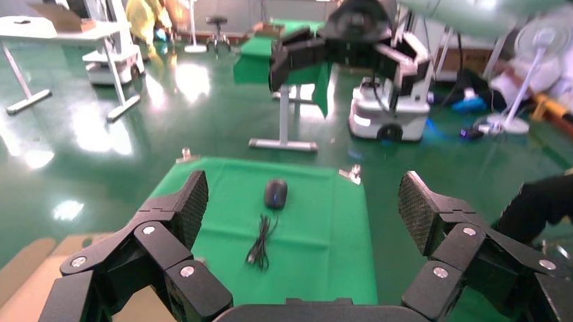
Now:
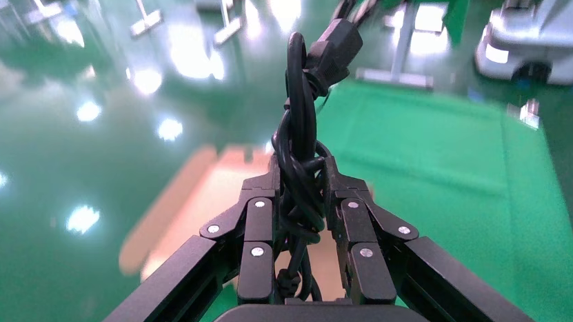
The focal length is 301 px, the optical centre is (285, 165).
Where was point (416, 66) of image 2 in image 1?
[302, 132]
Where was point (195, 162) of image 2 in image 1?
[26, 259]
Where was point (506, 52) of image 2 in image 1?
[368, 119]
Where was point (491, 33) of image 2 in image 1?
[356, 104]
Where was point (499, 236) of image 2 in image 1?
[319, 287]
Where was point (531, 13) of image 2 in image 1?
[381, 87]
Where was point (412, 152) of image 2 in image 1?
[256, 218]
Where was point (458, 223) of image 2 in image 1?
[286, 280]
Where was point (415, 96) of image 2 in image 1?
[266, 167]
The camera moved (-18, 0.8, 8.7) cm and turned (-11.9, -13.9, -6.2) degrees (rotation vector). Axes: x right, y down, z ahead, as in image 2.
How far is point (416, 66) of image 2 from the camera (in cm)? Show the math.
Same point in image 1: (302, 132)
Lens distortion: small
Without the rotation = (302, 132) rotated by (11.9, 13.9, 6.2) degrees = (388, 69)
Parallax in x = 388 - 416 = -28 px
Pixels from centre = 388 - 285 = 103 px
Depth = (focal length * move right - pixels from centre * move ahead) / parallax = (301 * (-18) - 103 * 8.7) / (-28) = (-5418 - 896.1) / (-28) = -6314.1 / (-28) = 225.5 cm
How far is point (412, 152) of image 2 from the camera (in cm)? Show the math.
Same point in image 1: (256, 218)
Lens distortion: small
Without the rotation = (256, 218) rotated by (11.9, 13.9, 6.2) degrees = (327, 155)
Parallax in x = 327 - 412 = -85 px
Pixels from centre = 327 - 285 = 42 px
Depth = (focal length * move right - pixels from centre * move ahead) / parallax = (301 * (-18) - 42 * 8.7) / (-85) = (-5418 - 365.4) / (-85) = -5783.4 / (-85) = 68.0 cm
